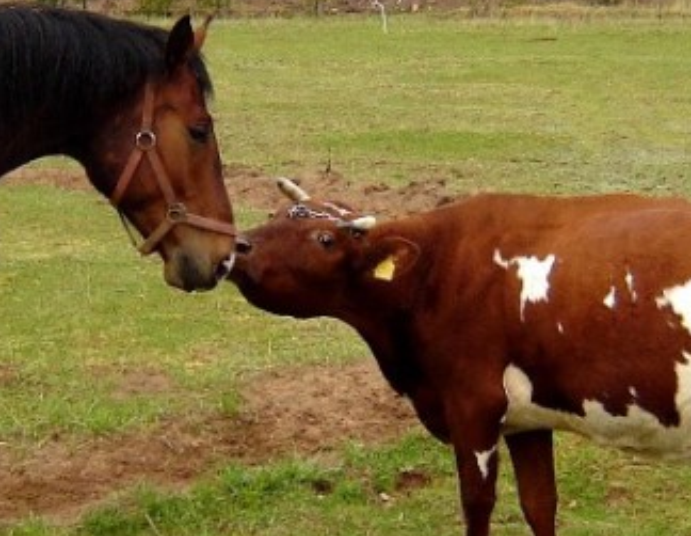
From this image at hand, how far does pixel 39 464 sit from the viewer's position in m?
7.95

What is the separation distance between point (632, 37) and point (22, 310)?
2724 centimetres

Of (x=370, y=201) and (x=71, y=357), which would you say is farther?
(x=370, y=201)

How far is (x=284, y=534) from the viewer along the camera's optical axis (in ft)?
23.5

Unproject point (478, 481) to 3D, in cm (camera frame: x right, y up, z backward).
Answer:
(57, -91, -644)

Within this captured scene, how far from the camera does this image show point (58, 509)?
7331mm

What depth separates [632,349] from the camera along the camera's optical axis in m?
6.11

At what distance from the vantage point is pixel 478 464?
644 cm

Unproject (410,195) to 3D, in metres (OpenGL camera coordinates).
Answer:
(0.68, 0.76, -15.68)

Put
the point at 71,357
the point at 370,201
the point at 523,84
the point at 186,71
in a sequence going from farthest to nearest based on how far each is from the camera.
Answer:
the point at 523,84
the point at 370,201
the point at 71,357
the point at 186,71

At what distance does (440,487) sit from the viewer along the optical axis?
26.5 feet

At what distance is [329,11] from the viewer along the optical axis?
166ft

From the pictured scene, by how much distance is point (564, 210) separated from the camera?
663cm

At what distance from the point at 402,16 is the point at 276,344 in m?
38.2

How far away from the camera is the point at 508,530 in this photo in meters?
7.49

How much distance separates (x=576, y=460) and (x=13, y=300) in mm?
5429

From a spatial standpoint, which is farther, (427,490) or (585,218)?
(427,490)

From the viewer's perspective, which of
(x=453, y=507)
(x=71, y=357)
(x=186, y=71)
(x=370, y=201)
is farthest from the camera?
(x=370, y=201)

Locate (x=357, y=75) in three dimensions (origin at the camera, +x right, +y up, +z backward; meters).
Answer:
(0.22, 3.65, -28.44)

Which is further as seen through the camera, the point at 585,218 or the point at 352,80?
the point at 352,80

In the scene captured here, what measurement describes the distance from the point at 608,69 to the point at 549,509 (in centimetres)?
2333

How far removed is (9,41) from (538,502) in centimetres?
293

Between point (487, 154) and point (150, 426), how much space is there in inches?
436
